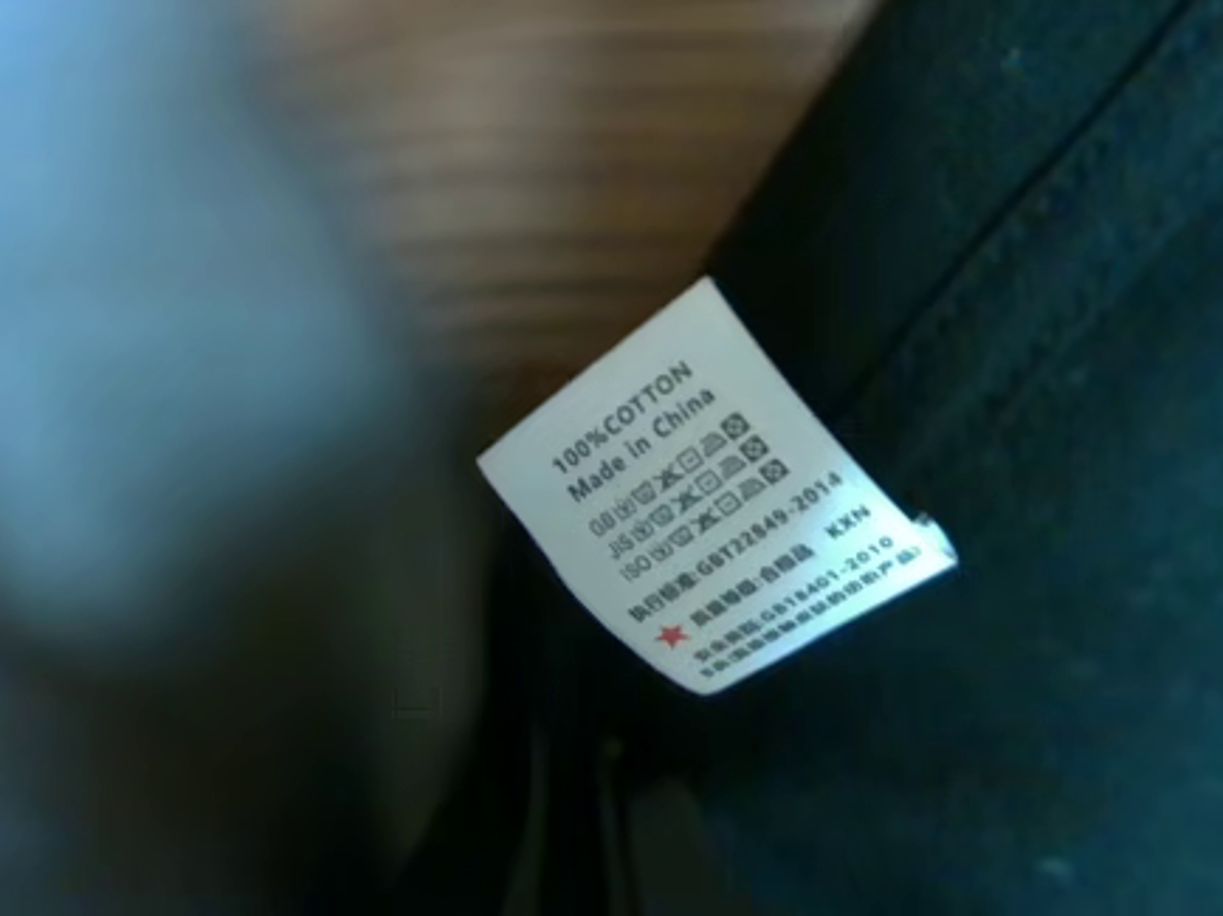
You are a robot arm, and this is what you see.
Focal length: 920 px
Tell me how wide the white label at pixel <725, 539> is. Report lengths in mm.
Approximately 31 millimeters.
